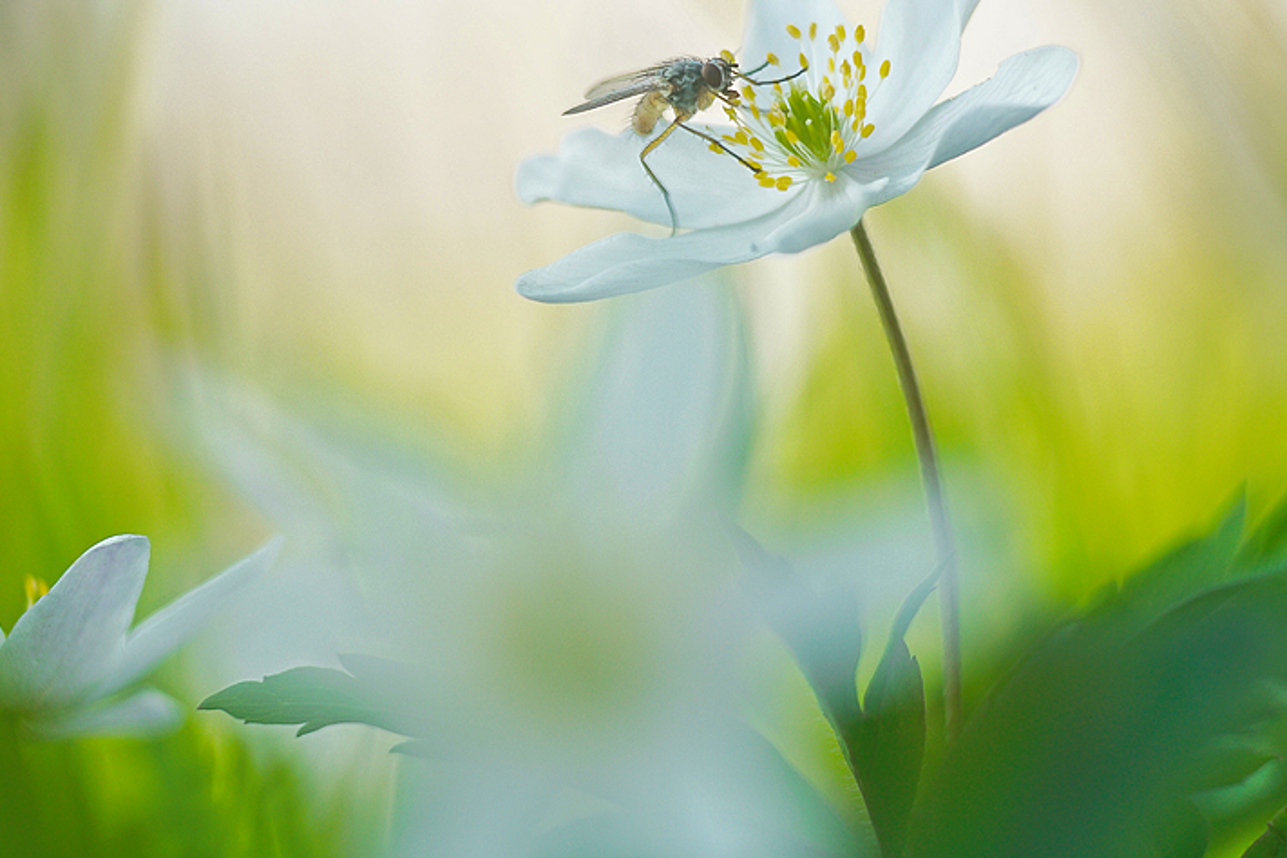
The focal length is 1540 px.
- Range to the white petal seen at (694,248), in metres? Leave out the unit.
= 0.071
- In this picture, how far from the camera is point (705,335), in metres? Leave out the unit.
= 0.062
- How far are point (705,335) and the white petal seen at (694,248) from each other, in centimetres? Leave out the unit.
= 1.0
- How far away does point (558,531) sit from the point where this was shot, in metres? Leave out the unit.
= 0.057
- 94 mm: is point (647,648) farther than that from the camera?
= No.
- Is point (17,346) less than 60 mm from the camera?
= No.
